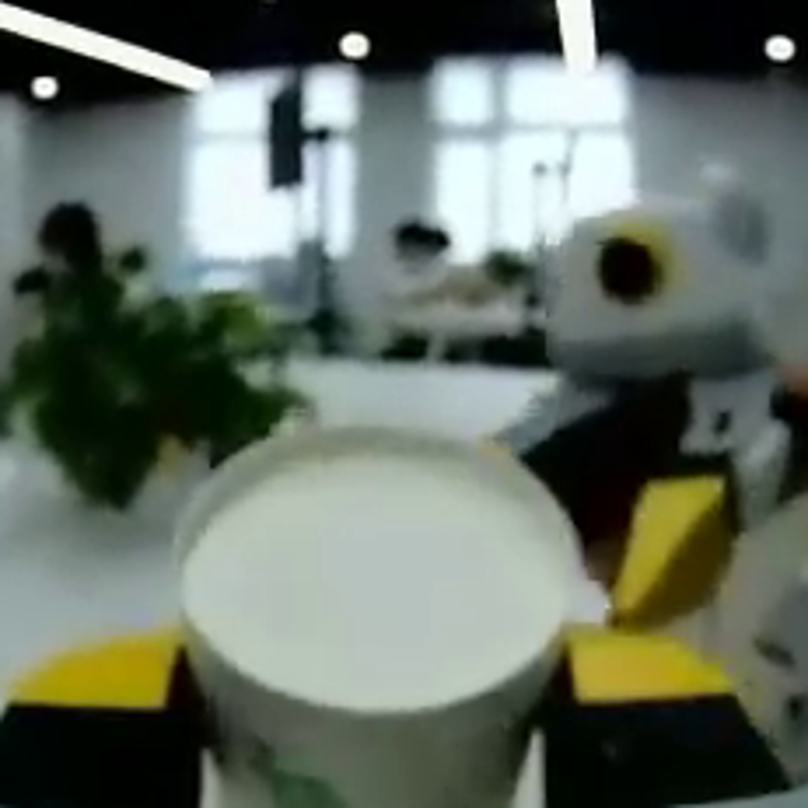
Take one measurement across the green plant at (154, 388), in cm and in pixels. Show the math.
Actual size ≈ 26.3 cm
Endpoints: (108, 504), (190, 299)
Apparent size = √((190 − 108)² + (504 − 299)²) = 221 px
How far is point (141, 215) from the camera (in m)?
6.22
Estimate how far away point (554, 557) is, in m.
0.09
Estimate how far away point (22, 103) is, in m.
6.43
